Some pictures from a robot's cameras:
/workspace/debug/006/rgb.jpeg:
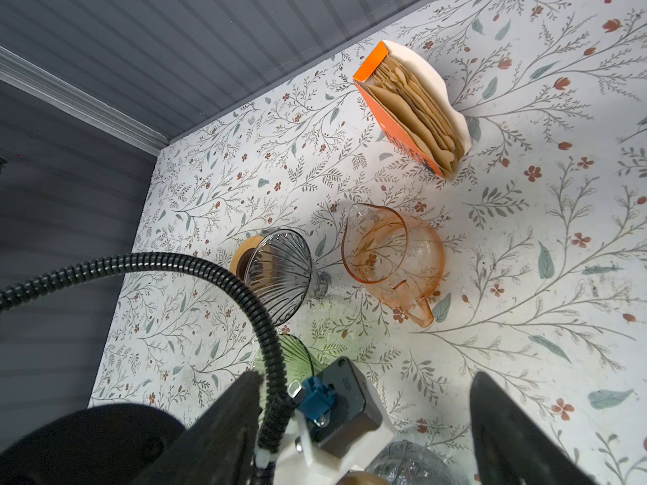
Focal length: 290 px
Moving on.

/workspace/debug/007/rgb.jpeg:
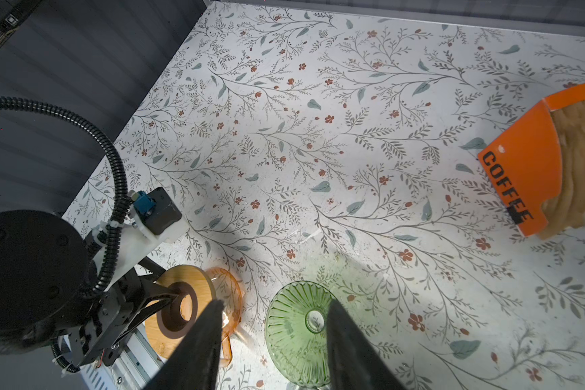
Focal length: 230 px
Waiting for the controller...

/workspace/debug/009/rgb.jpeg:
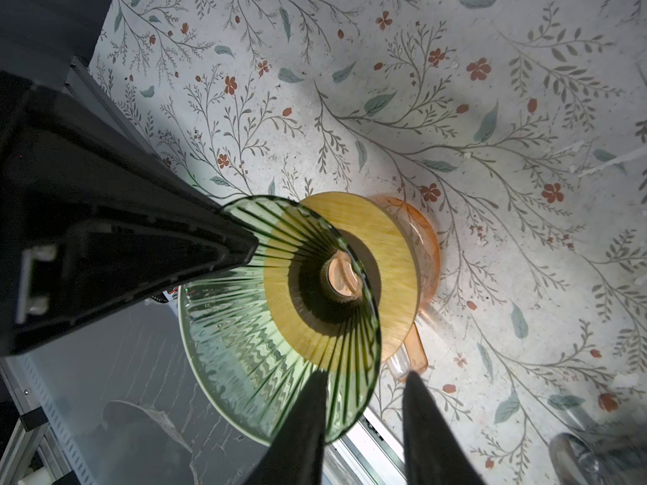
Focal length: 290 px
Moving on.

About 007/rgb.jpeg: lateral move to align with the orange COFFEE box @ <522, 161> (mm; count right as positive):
281
